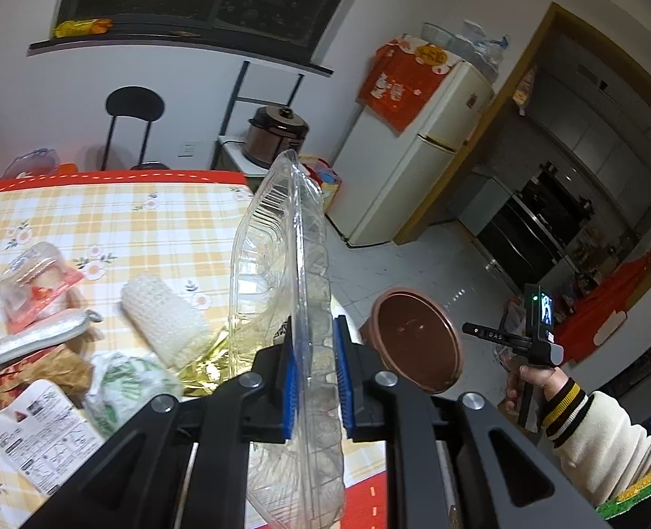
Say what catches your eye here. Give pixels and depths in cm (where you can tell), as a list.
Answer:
- clear plastic clamshell tray (288, 310)
- green-printed plastic bag (125, 384): 17.4 cm
- brown bin (413, 338): 68.7 cm
- brown rice cooker (275, 134): 112.9 cm
- table (97, 219): 36.2 cm
- gold foil wrapper (203, 365): 30.5 cm

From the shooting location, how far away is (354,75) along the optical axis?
147.1 cm

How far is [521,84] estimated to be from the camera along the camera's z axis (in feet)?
4.098

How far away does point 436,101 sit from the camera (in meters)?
1.213

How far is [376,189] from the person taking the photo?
162.9 centimetres

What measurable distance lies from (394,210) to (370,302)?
613 millimetres

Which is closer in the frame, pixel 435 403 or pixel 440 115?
pixel 435 403

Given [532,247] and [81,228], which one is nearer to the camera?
[81,228]

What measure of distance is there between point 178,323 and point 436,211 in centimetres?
217.3

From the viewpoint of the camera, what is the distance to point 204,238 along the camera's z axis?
0.450 metres

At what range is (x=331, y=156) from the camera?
196.5 centimetres

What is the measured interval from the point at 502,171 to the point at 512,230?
83.9cm

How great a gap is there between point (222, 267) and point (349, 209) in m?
1.467

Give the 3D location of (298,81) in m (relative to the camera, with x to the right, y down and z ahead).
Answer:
(-0.141, -1.002, 1.328)

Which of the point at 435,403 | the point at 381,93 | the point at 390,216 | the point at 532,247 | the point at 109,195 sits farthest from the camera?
the point at 532,247

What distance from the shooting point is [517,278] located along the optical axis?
8.931ft

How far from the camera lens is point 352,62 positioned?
138.2cm

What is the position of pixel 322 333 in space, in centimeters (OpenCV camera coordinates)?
(-0.1, 2.6, 10.5)
